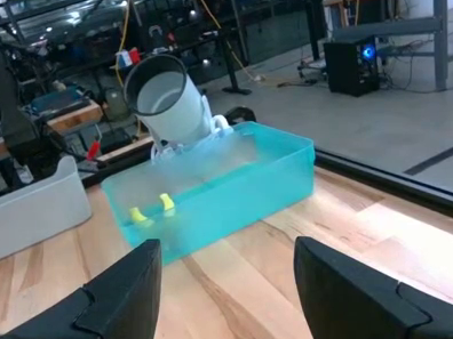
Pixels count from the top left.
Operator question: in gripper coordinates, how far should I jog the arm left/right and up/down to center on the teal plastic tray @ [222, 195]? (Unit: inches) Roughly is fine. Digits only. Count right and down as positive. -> (1, 4)
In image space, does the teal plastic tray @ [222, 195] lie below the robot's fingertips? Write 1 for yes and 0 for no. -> 0
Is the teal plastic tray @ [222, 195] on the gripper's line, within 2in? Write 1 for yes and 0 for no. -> 0
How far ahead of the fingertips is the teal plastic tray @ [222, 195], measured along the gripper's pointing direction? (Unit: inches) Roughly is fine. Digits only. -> 12
